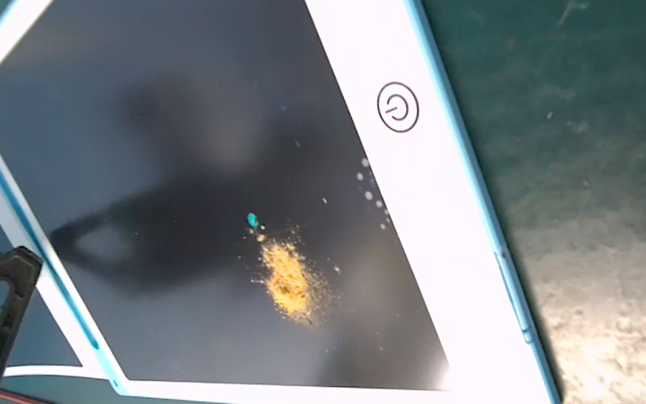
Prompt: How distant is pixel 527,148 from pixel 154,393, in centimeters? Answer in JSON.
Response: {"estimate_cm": 26.3}

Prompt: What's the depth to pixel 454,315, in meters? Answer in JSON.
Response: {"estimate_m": 0.145}

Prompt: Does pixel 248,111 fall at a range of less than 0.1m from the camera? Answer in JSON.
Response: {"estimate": false}

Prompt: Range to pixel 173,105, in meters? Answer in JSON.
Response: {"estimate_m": 0.193}

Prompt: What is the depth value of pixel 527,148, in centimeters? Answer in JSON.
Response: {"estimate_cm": 11.7}

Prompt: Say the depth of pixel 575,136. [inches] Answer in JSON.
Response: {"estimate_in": 4.3}

